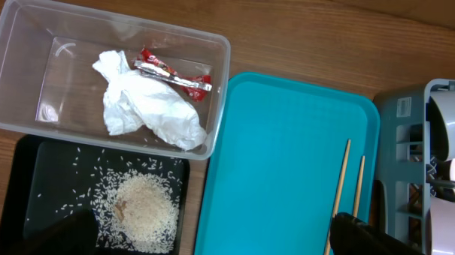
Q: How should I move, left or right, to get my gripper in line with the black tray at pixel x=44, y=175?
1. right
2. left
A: 2
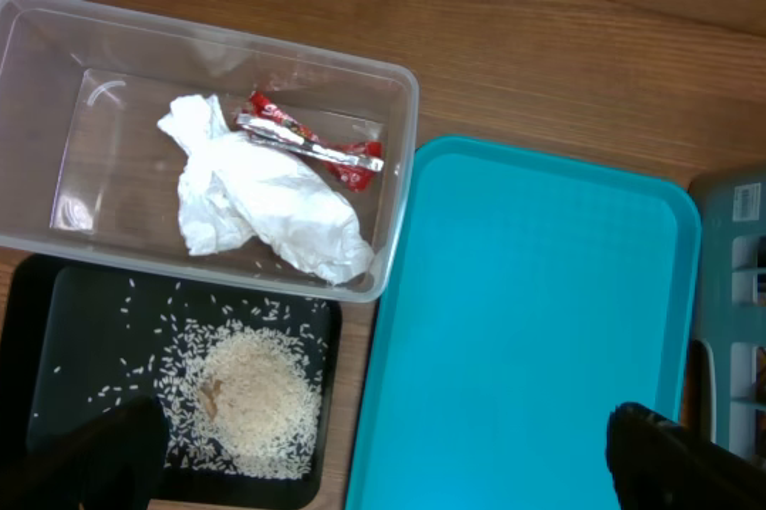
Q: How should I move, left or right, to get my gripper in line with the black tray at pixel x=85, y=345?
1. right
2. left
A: 2
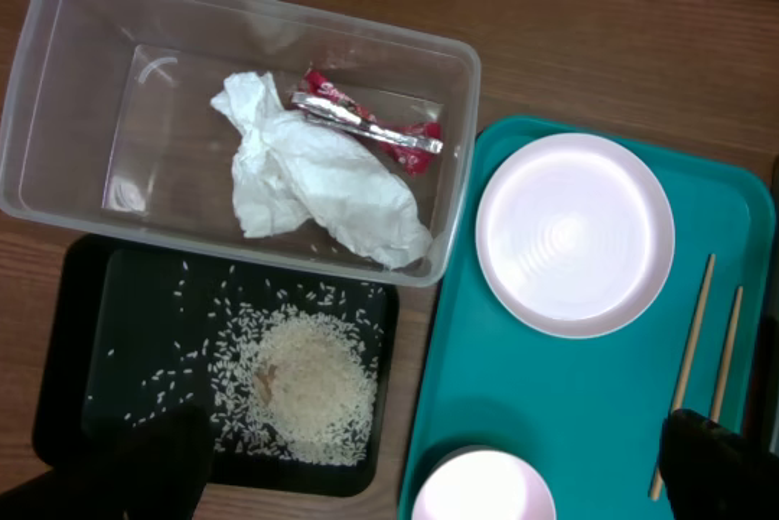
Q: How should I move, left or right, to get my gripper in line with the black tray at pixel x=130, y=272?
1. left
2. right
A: 1
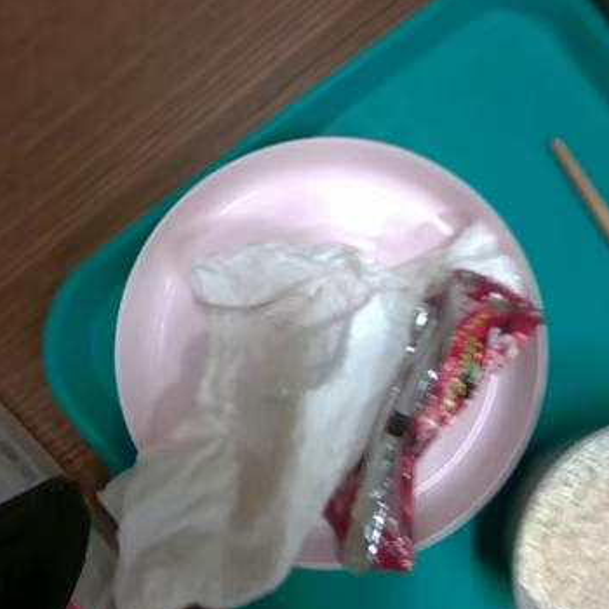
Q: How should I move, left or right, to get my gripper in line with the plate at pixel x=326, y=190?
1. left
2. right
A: 1
